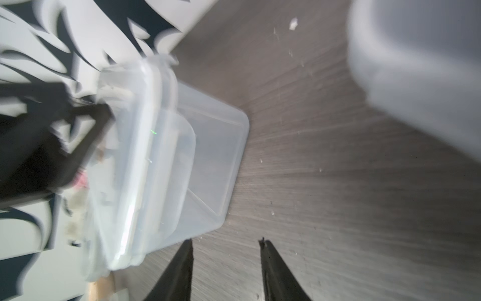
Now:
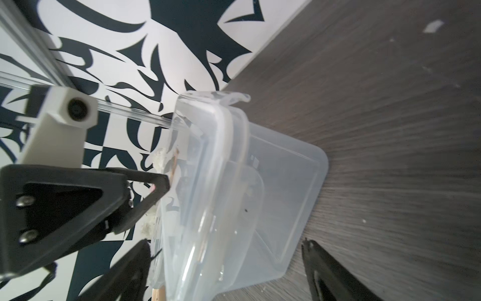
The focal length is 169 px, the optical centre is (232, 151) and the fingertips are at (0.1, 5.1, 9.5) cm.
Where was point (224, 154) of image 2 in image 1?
[155, 103]
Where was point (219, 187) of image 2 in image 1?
[152, 134]
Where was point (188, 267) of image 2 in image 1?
[131, 216]
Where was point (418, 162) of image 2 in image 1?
[286, 116]
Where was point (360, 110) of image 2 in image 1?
[259, 84]
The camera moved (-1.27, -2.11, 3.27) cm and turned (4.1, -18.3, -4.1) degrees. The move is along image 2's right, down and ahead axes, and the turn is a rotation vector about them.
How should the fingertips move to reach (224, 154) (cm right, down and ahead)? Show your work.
Same point in image 1: (155, 103)
Lens distortion: small, but non-square pixels can throw off triangulation
Depth by eye ≈ 9.2 cm
Right of the camera = (x - centre x) × depth / focal length = (224 - 232) × 9.2 / 169 = -0.4 cm
Down from the camera = (y - centre y) × depth / focal length = (154 - 151) × 9.2 / 169 = 0.2 cm
From the fingertips = (right, down, depth) - fingertips = (-0.4, 0.2, 9.2) - (0.1, 5.1, 9.5) = (-0.5, -4.9, -0.3) cm
Is that point where the fingertips would close? no
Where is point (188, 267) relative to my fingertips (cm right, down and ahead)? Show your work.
Same point in image 1: (131, 216)
Lens distortion: small
Without the rotation = (131, 216) rotated by (-4.1, 18.3, 4.1) degrees = (189, 216)
Disparity in y = 216 - 267 = -51 px
Pixels from centre = 216 - 151 = 65 px
Depth = (focal length × move down - pixels from centre × move ahead) / disparity = (169 × (-2.11) - 65 × 3.27) / (-51) = (-356.59 - 212.55) / (-51) = -569.14 / (-51) = 11.2 cm
Right of the camera ≈ -2.9 cm
Down from the camera ≈ 7.2 cm
From the fingertips = (right, down, depth) - fingertips = (-2.9, 7.2, 11.2) - (0.1, 5.1, 9.5) = (-3.0, 2.1, 1.7) cm
Is that point where the fingertips would close? no
